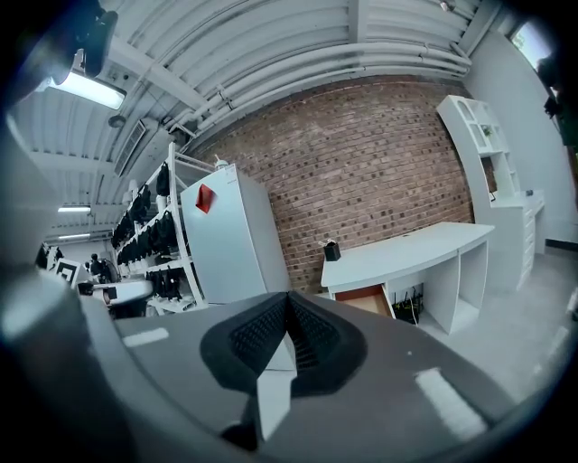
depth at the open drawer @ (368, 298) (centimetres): 71.6
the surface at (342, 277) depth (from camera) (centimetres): 69.3
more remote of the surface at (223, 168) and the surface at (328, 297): surface at (328, 297)
